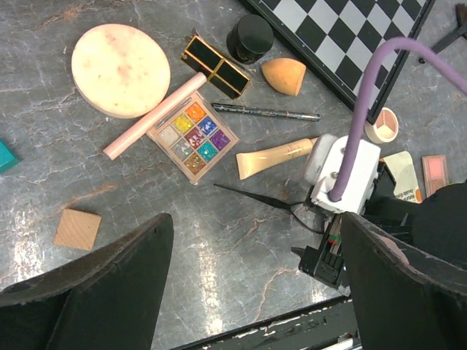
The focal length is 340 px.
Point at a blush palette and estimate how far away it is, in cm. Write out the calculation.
Pixel: (192, 135)
Endpoints: (171, 112), (217, 161)
Apparent size = √((217 - 171)² + (161 - 112)²) = 67 px
Real size ≈ 6.9 cm
Distance from the camera = focal length × real size / apparent size = 340 × 6.9 / 67 = 35.0 cm
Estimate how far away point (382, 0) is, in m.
0.485
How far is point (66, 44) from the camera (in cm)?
31.6
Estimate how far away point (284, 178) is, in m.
0.410
